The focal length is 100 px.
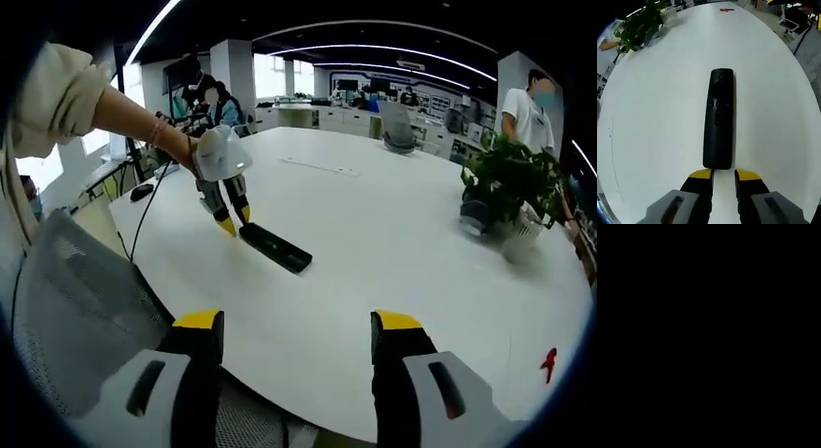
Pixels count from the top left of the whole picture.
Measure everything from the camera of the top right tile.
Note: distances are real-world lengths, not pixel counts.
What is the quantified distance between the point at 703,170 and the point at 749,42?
0.907ft

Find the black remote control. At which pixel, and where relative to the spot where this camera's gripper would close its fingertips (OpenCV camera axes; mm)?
(719, 119), offset (-5, -52, 6)

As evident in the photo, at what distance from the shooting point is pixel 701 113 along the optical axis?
14.9 centimetres

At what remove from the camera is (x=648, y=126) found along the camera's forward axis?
166 mm

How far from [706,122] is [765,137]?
0.085 m

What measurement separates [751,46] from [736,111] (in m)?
0.169

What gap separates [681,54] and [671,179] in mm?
266

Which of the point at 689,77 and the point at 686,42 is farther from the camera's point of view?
the point at 686,42

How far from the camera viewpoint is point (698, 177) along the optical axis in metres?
0.079

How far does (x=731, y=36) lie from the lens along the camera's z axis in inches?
8.15

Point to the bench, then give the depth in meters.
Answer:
(655, 117), 0.168 meters

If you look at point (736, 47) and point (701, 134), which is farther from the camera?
point (736, 47)

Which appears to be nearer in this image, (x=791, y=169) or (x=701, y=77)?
(x=791, y=169)

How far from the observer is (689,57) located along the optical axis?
7.91 inches

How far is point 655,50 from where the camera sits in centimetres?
27.0

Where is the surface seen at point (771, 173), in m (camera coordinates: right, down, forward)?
(0.084, 0.085, 0.097)

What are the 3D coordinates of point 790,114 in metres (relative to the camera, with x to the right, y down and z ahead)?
(0.126, 0.001, 0.117)

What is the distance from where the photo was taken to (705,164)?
0.112 m

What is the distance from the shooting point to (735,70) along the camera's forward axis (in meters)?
0.162
